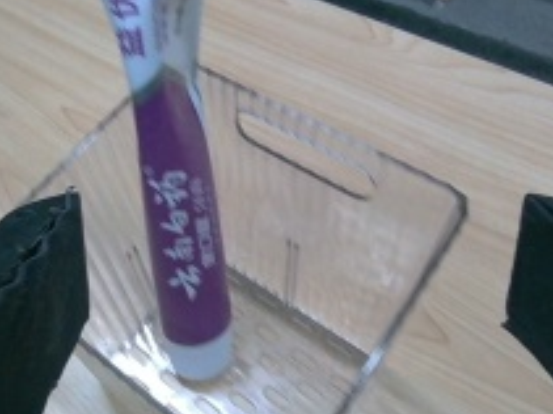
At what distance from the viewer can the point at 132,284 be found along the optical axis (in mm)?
234

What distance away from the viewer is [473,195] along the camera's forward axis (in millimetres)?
303

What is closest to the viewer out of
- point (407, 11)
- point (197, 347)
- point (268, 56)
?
point (197, 347)

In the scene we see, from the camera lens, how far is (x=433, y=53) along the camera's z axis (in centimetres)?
37.2

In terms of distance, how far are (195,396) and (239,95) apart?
5.11 inches

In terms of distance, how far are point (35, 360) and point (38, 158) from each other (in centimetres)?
27.1

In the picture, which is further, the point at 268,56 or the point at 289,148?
the point at 268,56

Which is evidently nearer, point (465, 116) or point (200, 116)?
point (200, 116)

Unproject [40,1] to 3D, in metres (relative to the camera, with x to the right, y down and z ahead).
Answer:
(-0.178, -0.155, 0.415)

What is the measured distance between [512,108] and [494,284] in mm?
124

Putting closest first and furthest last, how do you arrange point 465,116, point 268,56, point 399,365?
1. point 399,365
2. point 465,116
3. point 268,56

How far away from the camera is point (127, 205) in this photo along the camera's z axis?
20.6cm

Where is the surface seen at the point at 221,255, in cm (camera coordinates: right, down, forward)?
(-2.0, 1.7, 20.7)

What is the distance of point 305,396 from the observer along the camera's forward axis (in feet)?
0.79

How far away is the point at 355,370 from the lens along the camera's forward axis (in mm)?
247

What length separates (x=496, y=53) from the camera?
1298mm

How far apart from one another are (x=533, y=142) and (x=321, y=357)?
17.7cm

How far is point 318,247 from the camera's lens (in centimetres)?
21.6

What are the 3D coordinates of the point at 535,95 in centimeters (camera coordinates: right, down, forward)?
(15.6, -6.7, 34.8)

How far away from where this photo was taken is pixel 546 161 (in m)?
0.32

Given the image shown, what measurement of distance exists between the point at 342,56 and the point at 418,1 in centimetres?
117.1

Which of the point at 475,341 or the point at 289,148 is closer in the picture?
the point at 289,148

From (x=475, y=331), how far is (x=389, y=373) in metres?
0.04
